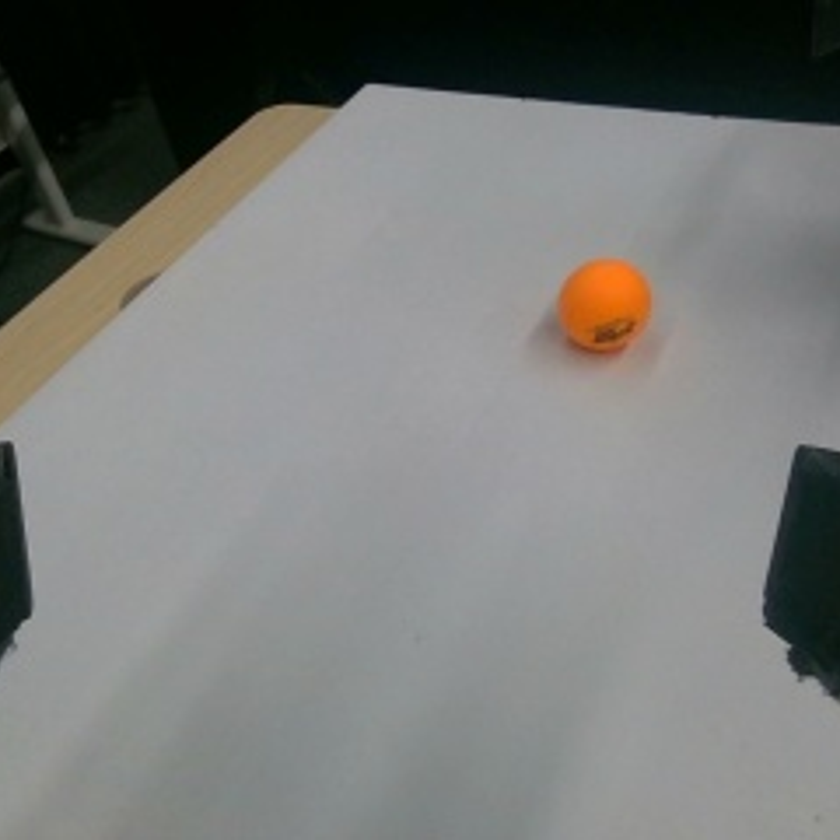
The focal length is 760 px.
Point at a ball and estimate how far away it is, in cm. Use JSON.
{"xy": [603, 306], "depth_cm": 32.2}
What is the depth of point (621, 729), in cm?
23.4
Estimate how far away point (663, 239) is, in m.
0.395
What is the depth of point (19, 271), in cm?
175.9
